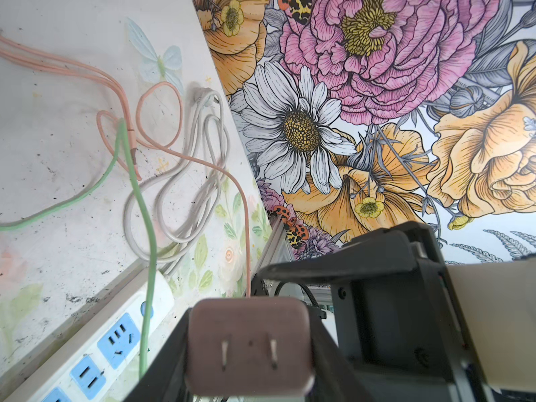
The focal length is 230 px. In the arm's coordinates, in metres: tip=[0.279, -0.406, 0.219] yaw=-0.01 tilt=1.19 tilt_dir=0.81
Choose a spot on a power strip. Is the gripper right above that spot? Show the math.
Power strip: pixel (77, 374)
Where the gripper would land: (44, 291)
Gap right in the picture ≈ 0.025 m
Gap up in the picture ≈ -0.062 m
Picture right, in the arm's axes = (cos(yaw), sin(yaw)) = (cos(-0.01), sin(-0.01)) = (1.000, -0.010)
Picture up, in the arm's axes = (-sin(yaw), cos(yaw)) = (0.010, 1.000)
Move = gap right * picture right + gap up * picture up = 0.025 * (1.000, -0.010) + (-0.062) * (0.010, 1.000) = (0.024, -0.062) m
Goal = tip + move = (0.279, -0.406) + (0.024, -0.062) = (0.303, -0.468) m
Distance to move = sqrt(0.024^2 + (-0.062)^2) = 0.066 m
Lined up (within 0.02 m)? 0.066 >= 0.02, so no
